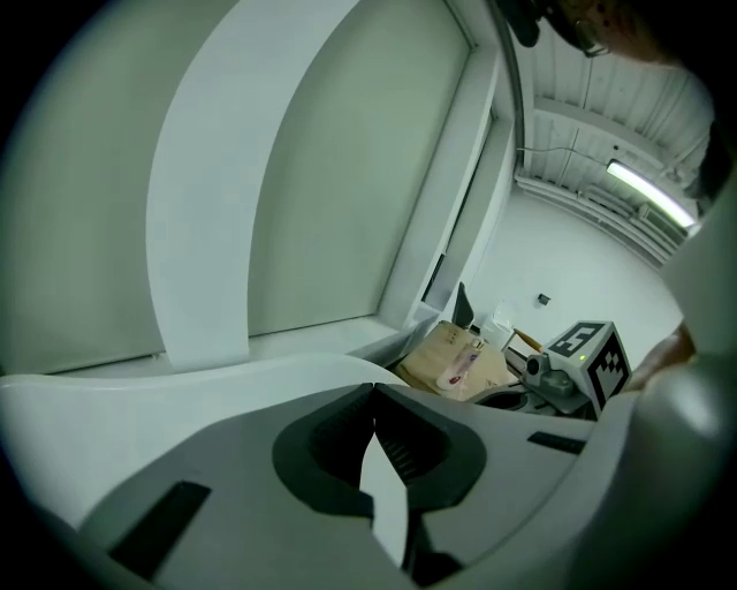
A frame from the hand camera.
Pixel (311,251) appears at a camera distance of 64 centimeters.
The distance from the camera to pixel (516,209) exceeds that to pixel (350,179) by 164 centimeters.
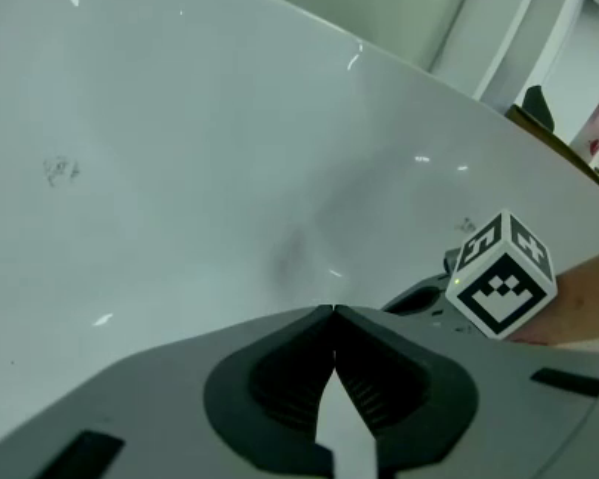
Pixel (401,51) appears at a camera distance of 52 centimeters.
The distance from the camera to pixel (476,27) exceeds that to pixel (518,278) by 31 centimeters.
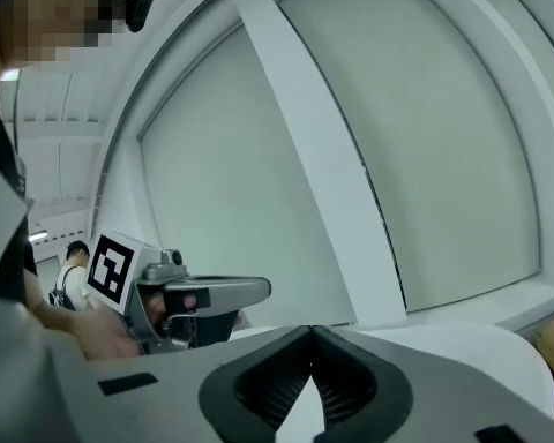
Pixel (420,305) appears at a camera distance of 63 centimeters.
